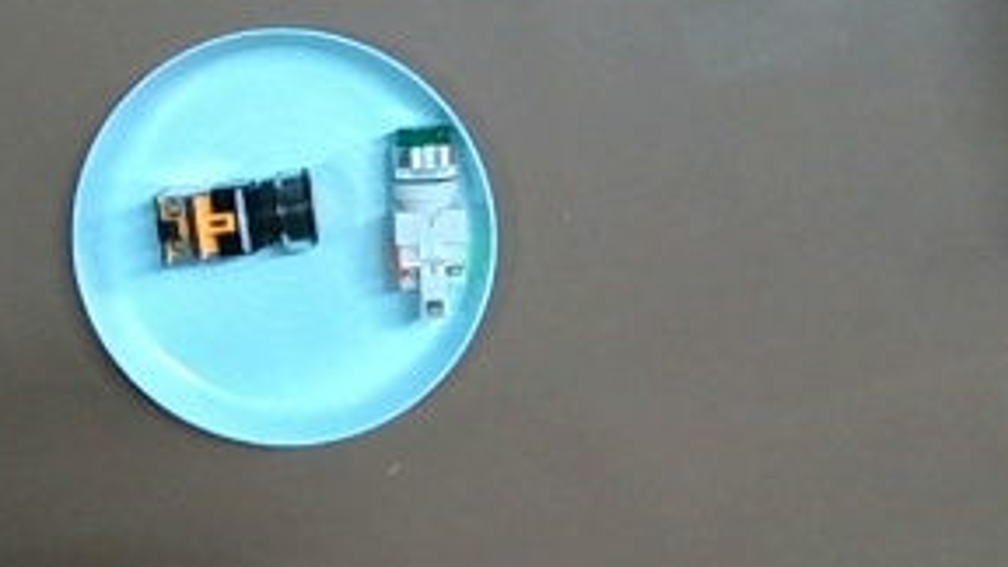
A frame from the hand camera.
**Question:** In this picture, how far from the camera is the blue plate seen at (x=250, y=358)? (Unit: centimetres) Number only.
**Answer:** 61.2

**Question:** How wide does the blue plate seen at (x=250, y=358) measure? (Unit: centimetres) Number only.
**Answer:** 18.7

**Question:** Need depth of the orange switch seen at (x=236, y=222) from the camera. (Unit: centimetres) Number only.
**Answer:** 57.5

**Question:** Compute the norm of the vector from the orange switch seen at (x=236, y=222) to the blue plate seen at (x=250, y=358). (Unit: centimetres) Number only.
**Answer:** 7.0

